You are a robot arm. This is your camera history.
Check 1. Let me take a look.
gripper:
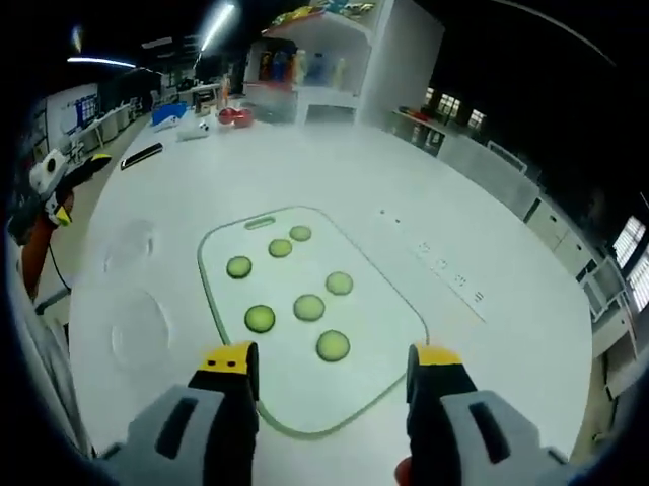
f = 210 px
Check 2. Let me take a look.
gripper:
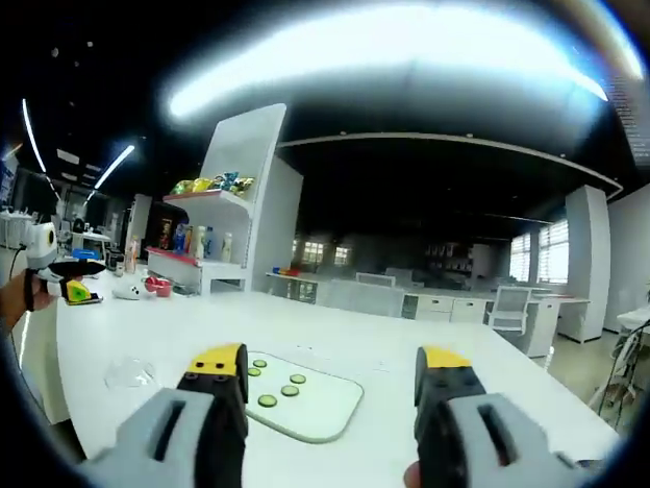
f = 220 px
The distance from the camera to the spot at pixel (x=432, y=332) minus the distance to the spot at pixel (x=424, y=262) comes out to -3016 millimeters.
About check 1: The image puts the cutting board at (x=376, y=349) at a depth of 199 millimeters.
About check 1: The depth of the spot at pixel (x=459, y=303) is 267 millimeters.
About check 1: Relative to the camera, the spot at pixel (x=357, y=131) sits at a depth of 838 millimeters.
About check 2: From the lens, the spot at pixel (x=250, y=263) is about 1288 millimeters away.
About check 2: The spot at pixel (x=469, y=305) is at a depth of 1921 millimeters.
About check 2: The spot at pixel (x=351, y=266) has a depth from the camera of 4196 millimeters.
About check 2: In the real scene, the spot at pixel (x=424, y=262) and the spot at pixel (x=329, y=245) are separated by 1865 millimeters, point to point.
